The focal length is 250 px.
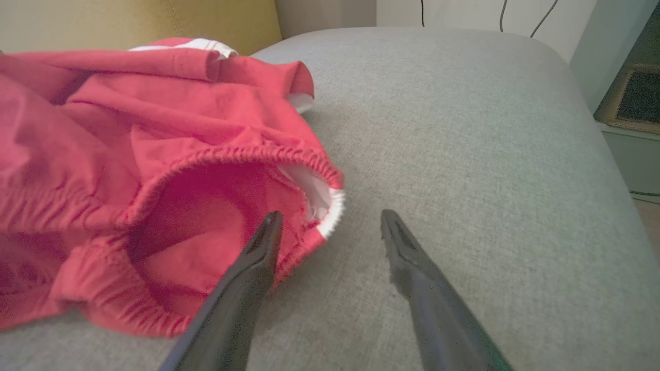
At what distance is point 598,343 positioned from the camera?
95 millimetres

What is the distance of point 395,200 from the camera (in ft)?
0.480

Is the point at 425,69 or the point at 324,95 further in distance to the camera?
the point at 425,69

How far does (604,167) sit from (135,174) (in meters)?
0.282

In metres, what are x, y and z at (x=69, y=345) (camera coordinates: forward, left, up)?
(0.098, 0.110, -0.063)

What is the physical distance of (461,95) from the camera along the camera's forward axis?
234 millimetres

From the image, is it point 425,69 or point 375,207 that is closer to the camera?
point 375,207

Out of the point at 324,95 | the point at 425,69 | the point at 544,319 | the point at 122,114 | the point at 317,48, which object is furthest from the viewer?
the point at 317,48

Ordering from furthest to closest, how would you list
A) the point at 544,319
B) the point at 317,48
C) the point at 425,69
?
the point at 317,48, the point at 425,69, the point at 544,319

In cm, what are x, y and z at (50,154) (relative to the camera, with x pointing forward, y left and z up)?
(10.3, 12.3, 1.8)

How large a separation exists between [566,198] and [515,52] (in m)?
0.268

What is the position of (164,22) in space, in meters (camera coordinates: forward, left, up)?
(0.426, 0.292, 0.307)

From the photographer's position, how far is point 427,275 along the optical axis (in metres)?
0.070

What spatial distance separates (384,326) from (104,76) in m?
0.198

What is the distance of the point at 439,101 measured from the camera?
226 mm

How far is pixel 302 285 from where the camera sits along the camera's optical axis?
0.113m

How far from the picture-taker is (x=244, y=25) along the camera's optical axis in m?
0.548

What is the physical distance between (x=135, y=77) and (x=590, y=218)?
0.267 metres

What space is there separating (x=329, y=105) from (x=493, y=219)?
0.160 m

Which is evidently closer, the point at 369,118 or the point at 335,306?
the point at 335,306

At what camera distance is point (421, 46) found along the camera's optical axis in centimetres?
34.2

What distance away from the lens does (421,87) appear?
24.7cm

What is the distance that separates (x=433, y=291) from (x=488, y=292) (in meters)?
0.064
